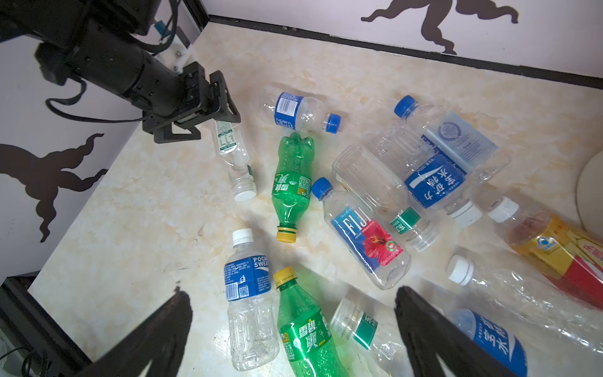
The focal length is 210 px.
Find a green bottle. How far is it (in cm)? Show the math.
Location: (302, 324)
Edge pixels: (280, 336), (325, 318)
Apparent size = √((325 - 280)² + (336 - 318)²) = 48 px
Actual size ≈ 5.8 cm
Depth = focal length × actual size / apparent size = 210 × 5.8 / 48 = 25.4 cm
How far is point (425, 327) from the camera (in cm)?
7.4
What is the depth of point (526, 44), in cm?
36.4
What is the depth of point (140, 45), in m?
0.231
